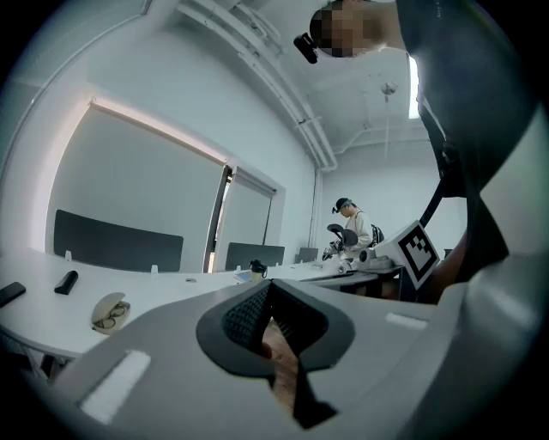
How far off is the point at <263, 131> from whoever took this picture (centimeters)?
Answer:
131.5cm.
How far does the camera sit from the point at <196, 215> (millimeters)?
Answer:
930mm.
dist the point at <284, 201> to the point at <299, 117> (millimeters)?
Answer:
1210mm.
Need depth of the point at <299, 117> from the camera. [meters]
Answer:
1.509m.
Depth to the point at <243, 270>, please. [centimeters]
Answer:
105.1cm.
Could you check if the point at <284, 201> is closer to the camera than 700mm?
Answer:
No.
